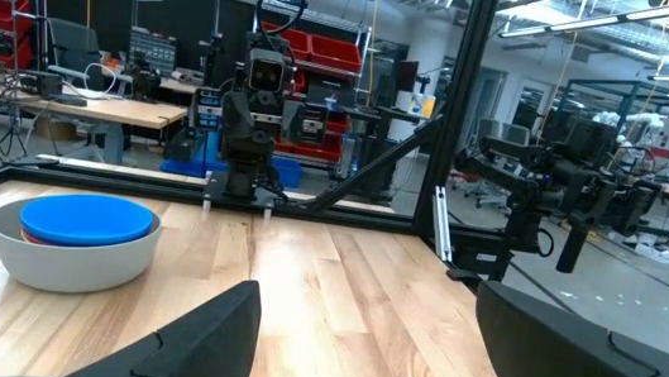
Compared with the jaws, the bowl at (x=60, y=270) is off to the left.
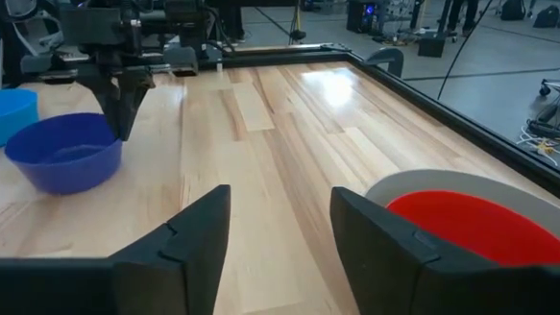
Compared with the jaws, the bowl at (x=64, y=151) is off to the left.
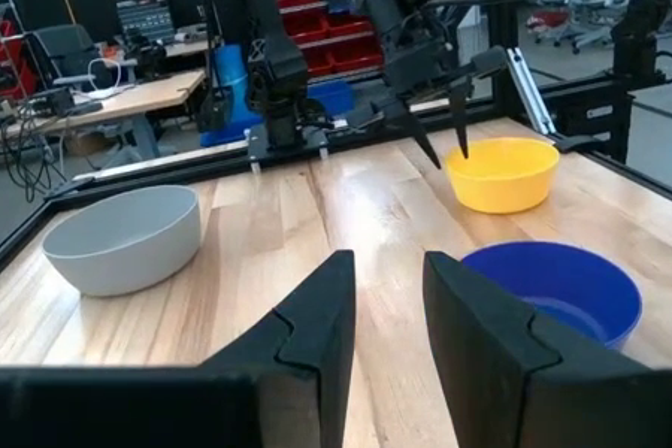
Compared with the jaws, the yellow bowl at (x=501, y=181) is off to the right.
